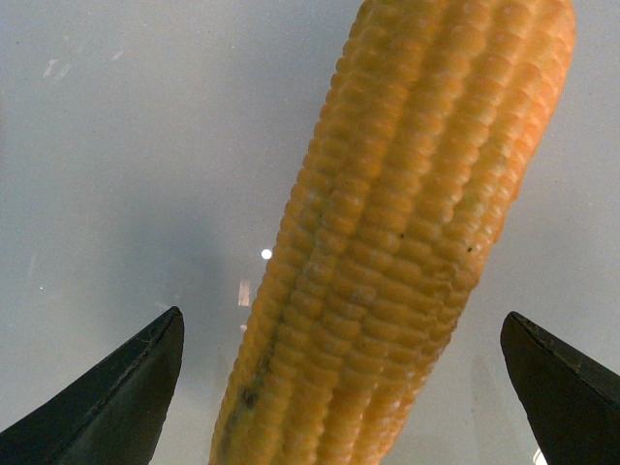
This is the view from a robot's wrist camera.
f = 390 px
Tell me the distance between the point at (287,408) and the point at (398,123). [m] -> 0.061 meters
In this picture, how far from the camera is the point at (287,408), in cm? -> 7.9 centimeters
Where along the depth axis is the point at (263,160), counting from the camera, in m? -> 0.128 meters
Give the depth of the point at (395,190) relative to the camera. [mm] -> 72 millimeters
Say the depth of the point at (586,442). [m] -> 0.074 meters
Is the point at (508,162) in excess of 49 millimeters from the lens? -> yep
